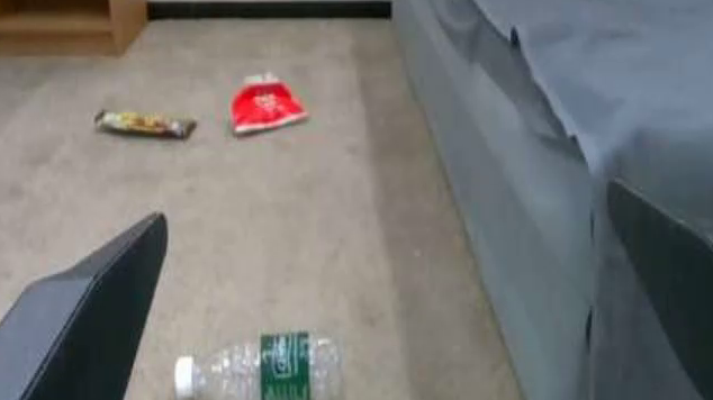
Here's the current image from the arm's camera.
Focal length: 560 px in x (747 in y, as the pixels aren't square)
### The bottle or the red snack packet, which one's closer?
the bottle

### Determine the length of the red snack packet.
5.5 inches

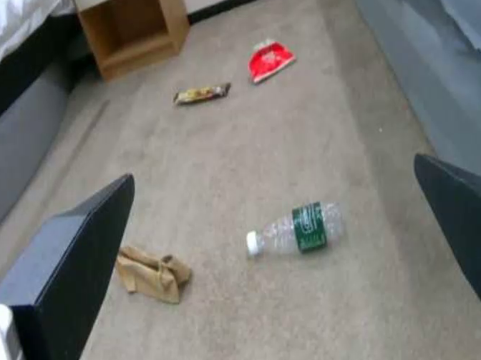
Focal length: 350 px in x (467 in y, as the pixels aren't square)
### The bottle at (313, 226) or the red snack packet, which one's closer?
the bottle

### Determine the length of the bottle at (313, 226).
7.3 inches

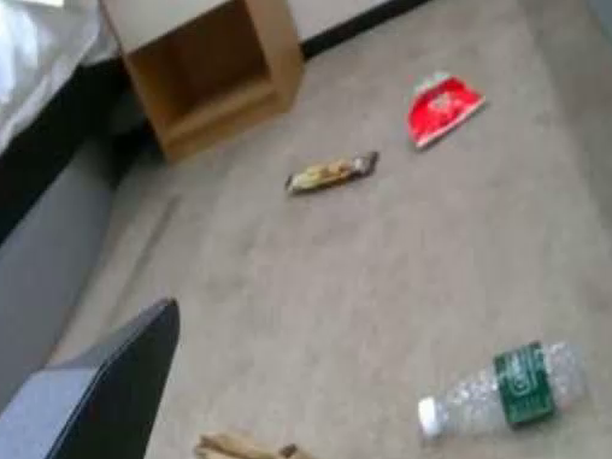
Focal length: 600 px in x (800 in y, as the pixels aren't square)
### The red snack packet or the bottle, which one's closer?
the bottle

